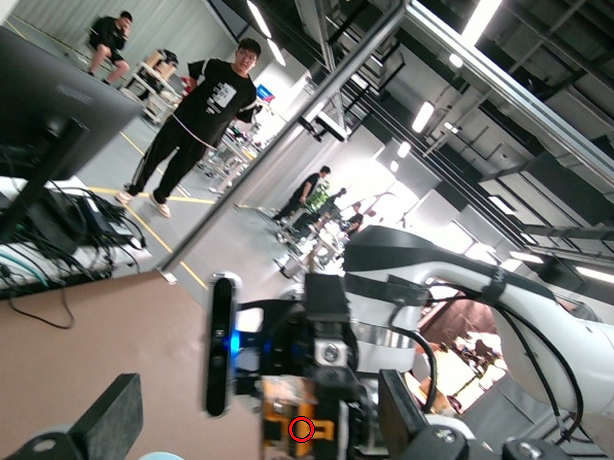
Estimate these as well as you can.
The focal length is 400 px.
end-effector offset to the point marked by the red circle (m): right by 0.02; down by 0.05; forward by 0.05
